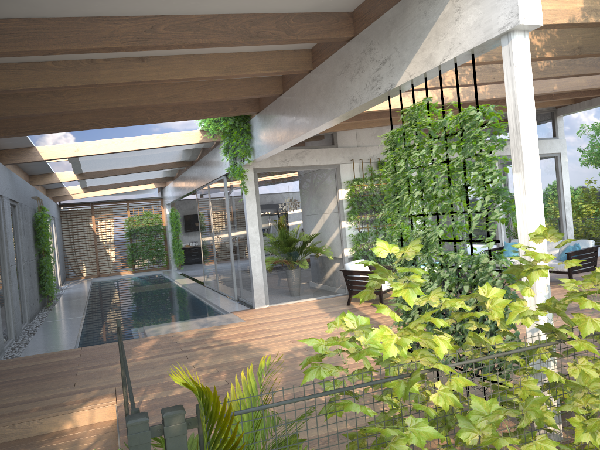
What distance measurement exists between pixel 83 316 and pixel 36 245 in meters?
2.34

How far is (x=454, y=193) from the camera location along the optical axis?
4.08 metres

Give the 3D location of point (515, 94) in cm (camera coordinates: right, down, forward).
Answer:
(141, -85, 340)

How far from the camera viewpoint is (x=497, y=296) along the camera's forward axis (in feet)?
9.29

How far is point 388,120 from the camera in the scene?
10341 millimetres

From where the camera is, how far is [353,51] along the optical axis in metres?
5.31

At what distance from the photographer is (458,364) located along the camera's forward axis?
98.8 inches

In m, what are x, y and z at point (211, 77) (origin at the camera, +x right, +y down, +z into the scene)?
(-1.02, -1.69, 5.96)

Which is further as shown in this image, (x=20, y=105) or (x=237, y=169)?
(x=237, y=169)

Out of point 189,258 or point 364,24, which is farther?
point 189,258

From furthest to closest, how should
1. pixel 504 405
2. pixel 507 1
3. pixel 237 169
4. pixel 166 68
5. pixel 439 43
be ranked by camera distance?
pixel 237 169 → pixel 166 68 → pixel 439 43 → pixel 507 1 → pixel 504 405

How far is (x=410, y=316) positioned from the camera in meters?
4.64

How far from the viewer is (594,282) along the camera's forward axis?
2.78 metres

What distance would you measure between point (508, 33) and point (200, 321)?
23.1 ft

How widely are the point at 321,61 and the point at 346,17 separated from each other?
868 millimetres

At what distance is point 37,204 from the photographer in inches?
542

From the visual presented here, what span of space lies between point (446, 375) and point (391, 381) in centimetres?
31

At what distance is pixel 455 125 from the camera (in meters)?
3.90

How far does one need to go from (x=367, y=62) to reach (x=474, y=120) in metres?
1.61

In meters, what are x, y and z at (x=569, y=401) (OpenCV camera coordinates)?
(1.31, 0.86, 2.52)

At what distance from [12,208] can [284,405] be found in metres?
9.75

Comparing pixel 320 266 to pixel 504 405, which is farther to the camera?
pixel 320 266

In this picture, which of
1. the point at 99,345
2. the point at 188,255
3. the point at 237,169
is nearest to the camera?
the point at 99,345
